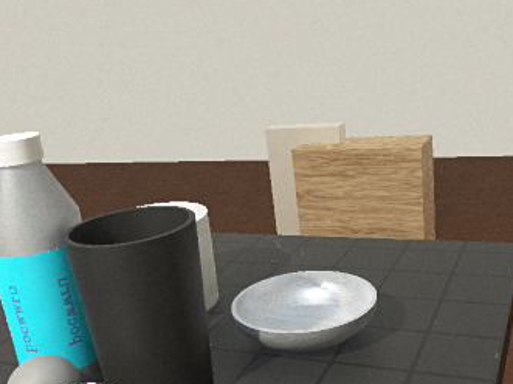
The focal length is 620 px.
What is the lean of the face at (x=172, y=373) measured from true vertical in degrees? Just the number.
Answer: 3
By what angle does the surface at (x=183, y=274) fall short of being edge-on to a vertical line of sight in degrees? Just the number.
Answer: 3
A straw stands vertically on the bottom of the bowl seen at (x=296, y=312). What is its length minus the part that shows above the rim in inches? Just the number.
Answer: 0.8
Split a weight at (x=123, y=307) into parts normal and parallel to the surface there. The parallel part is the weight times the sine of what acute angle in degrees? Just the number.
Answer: 87
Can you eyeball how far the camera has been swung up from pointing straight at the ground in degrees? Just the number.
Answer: 76
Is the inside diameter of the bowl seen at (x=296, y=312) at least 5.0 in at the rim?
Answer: No.
